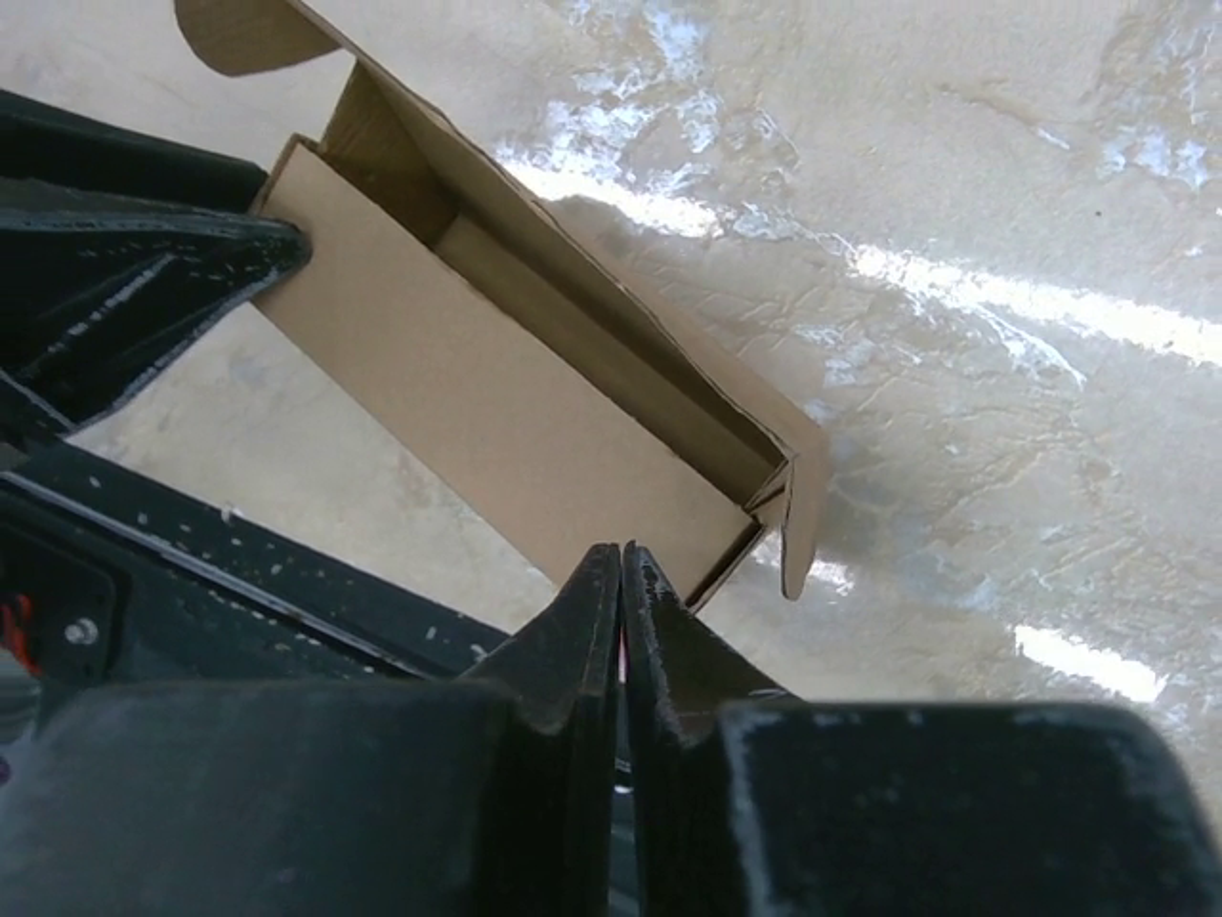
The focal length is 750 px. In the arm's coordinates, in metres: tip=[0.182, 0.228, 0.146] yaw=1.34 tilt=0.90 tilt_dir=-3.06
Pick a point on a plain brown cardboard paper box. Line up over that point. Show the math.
Plain brown cardboard paper box: pixel (562, 396)
Where the gripper would land: (683, 534)
Error right in the image ≈ -0.033 m
Error up in the image ≈ 0.035 m
Image right, in the arm's axes = (cos(yaw), sin(yaw)) = (cos(1.34), sin(1.34)) = (0.229, 0.973)
Image up, in the arm's axes = (-sin(yaw), cos(yaw)) = (-0.973, 0.229)
Move = error right * image right + error up * image up = -0.033 * (0.229, 0.973) + 0.035 * (-0.973, 0.229) = (-0.042, -0.024) m
New position = tip + move = (0.182, 0.228) + (-0.042, -0.024) = (0.140, 0.204) m
Length of the move = sqrt((-0.042)^2 + (-0.024)^2) = 0.048 m
Lined up before the move (within 0.02 m)? 0.048 >= 0.02, so no
